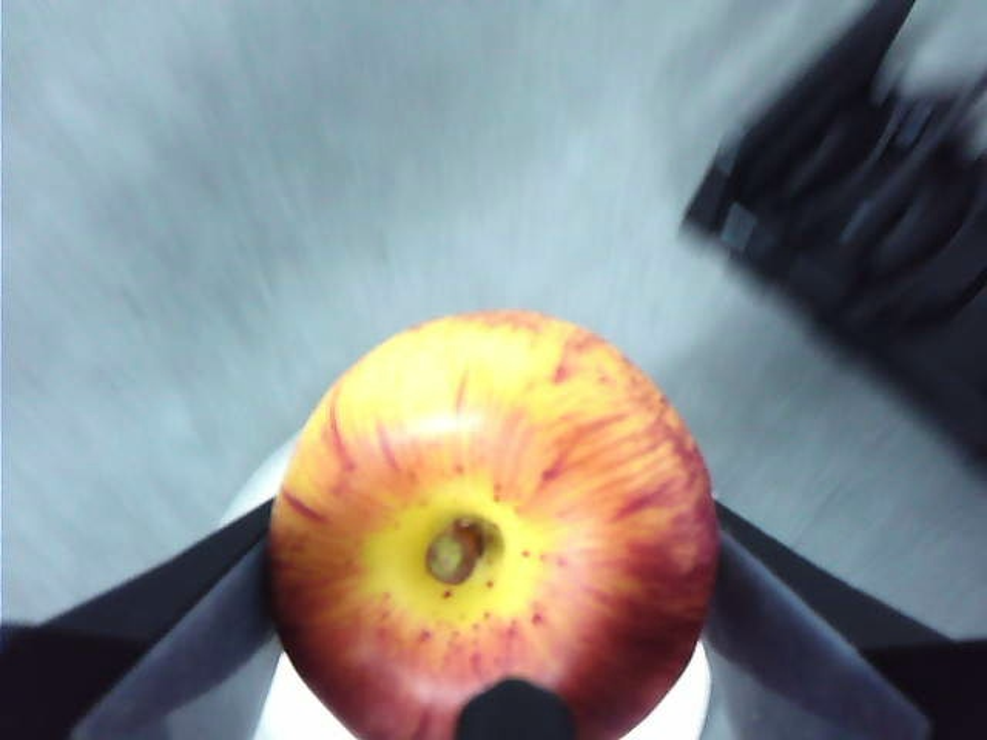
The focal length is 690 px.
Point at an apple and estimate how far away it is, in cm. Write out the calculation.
Pixel: (495, 515)
Edge pixels: (270, 526), (715, 522)
Apparent span = √((715 − 270)² + (526 − 522)²) = 445 px
Real span ≈ 7.5 cm
Depth = focal length × real span / apparent span = 690 × 7.5 / 445 = 11.6 cm
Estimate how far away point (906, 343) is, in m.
0.296
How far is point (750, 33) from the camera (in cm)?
34.5
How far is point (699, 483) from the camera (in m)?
0.114
